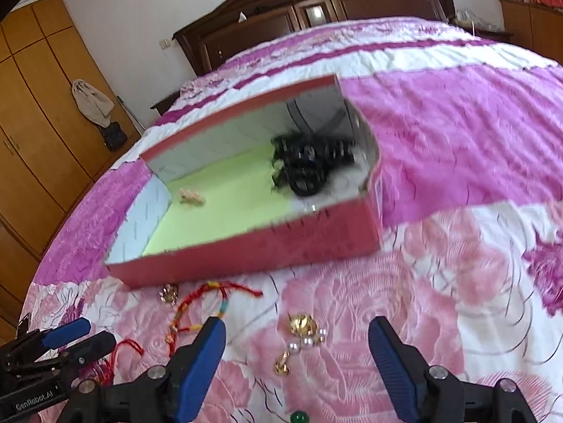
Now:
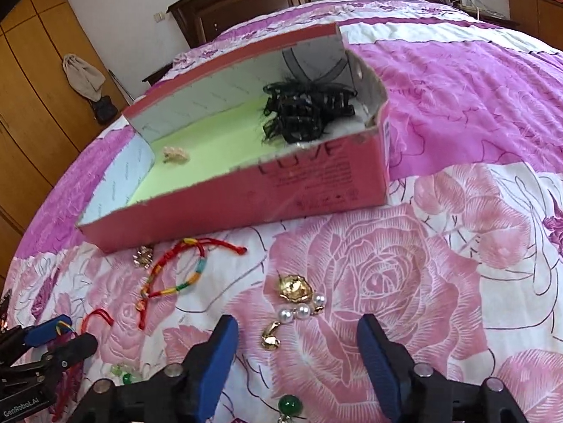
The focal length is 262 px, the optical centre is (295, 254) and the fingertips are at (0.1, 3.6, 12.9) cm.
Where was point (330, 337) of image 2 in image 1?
[330, 361]
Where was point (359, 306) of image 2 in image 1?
[356, 337]
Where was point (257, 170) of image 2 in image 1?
[270, 230]
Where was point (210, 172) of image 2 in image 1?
[228, 226]
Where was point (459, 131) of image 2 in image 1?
[447, 177]
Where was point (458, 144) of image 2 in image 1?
[445, 190]
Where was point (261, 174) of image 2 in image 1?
[273, 233]
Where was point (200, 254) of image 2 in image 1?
[222, 296]
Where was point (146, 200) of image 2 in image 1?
[174, 251]
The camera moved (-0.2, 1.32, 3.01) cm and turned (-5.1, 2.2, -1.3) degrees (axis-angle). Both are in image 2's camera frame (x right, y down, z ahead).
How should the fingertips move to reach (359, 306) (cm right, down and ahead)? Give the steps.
In image 1: (356, 337)
Lens distortion: small
Without the rotation = (356, 337) rotated by (5.1, -2.2, 1.3) degrees = (343, 313)
Parallax in x = 343 - 359 = -16 px
Pixels from centre = 343 - 295 = 48 px
Depth = (focal length · move right - pixels from centre · move ahead) / parallax = (262 · (-0.2) - 48 · 3.01) / (-16) = (-52.4 - 144.48) / (-16) = -196.88 / (-16) = 12.3 cm
Right of the camera = (x - centre x) · depth / focal length = (359 - 295) · 12.3 / 262 = 3.0 cm
Down from the camera = (y - centre y) · depth / focal length = (306 - 254) · 12.3 / 262 = 2.4 cm
From the fingertips = (right, down, depth) - fingertips = (3.0, 2.4, 12.3) - (0.1, 3.6, 12.9) = (2.9, -1.2, -0.6) cm
Is that point where the fingertips would close? maybe
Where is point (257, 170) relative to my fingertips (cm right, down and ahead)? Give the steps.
In image 1: (270, 230)
Lens distortion: too large to triangulate
Depth ≈ 12.5 cm
Right of the camera ≈ -1.9 cm
Down from the camera ≈ -4.2 cm
From the fingertips = (right, down, depth) - fingertips = (-1.9, -4.2, 12.5) - (0.1, 3.6, 12.9) = (-2.0, -7.8, -0.4) cm
Is that point where the fingertips would close? no
